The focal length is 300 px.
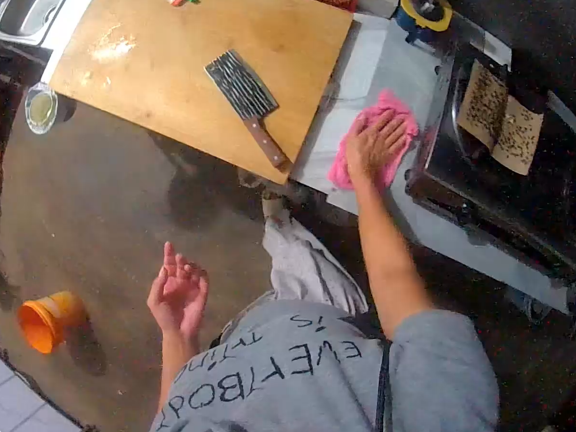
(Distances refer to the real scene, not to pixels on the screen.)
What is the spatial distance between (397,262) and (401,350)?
0.185m

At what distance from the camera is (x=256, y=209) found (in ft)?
4.185

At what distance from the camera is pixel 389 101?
592mm

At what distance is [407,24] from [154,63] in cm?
63.3

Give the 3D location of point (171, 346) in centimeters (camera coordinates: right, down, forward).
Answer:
(-17.1, 20.5, 39.8)

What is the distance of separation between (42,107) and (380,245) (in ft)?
3.267

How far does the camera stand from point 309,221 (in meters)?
1.225

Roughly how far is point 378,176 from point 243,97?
333mm

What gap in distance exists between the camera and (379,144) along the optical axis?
0.576 m

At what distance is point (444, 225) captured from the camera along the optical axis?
1.945ft

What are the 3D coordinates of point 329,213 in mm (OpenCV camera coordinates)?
(168, -10, 1202)

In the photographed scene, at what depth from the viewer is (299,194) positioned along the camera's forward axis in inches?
49.04

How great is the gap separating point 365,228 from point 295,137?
24.1 cm

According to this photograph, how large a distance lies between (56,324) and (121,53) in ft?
4.745

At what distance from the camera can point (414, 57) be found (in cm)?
57.8

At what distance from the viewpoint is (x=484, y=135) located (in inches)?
18.47

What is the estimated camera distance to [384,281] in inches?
15.36

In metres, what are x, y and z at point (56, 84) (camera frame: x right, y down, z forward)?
(-0.683, -0.384, 0.614)
